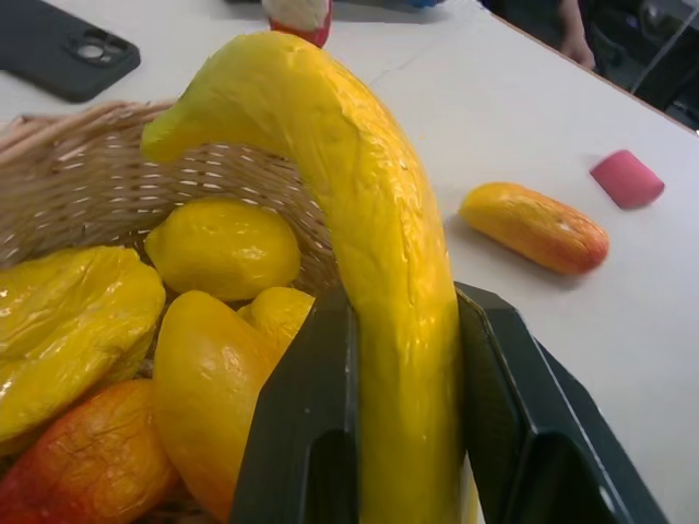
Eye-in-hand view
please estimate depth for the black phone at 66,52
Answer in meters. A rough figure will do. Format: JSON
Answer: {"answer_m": 0.36}
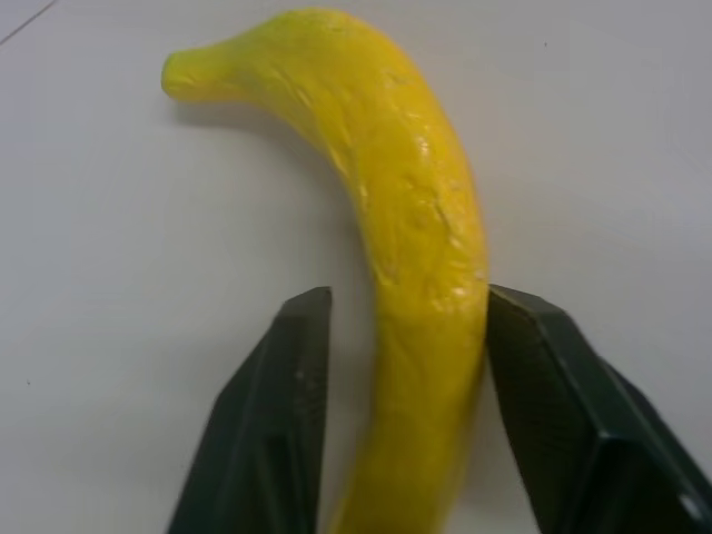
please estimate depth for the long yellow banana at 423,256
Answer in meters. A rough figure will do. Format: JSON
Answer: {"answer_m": 0.08}
